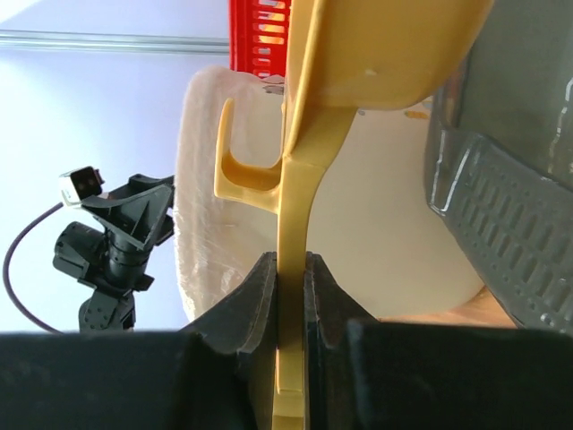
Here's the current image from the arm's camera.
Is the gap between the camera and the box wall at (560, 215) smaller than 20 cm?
Yes
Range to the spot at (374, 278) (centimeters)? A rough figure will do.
Looks like 29 cm.
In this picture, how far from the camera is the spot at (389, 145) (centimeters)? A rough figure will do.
It's about 28 cm away.
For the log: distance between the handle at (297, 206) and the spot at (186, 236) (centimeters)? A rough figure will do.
~17 cm
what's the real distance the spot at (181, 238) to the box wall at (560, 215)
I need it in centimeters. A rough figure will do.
The distance is about 21 cm.
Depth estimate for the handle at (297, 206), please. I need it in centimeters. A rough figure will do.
Depth: 11 cm.
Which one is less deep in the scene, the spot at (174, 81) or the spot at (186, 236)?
Should be the spot at (186, 236).
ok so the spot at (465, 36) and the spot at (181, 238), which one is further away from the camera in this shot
The spot at (181, 238) is farther.
